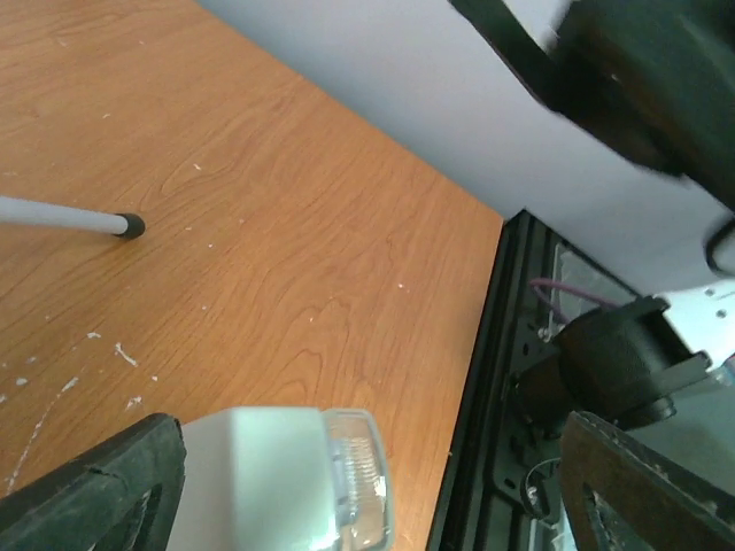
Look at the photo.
**Question:** To bring the black rail @ (494, 379) to the metronome @ (287, 476), is the motion to the right or to the left in the image?
**Answer:** Left

**Question:** If the gripper has to avoid the metronome @ (287, 476), which way should it move vertically in the image, up or down?
**Answer:** Up

